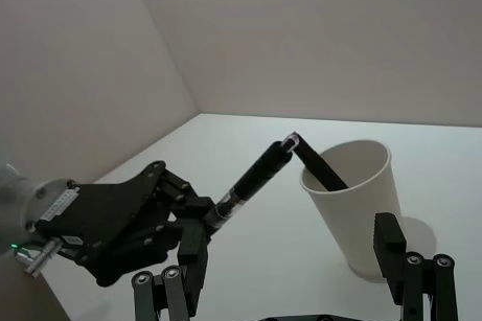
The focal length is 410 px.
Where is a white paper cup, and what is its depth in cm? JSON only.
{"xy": [362, 162], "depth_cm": 41.8}
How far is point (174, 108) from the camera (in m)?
1.054
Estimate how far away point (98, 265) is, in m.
0.266
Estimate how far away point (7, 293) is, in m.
0.838
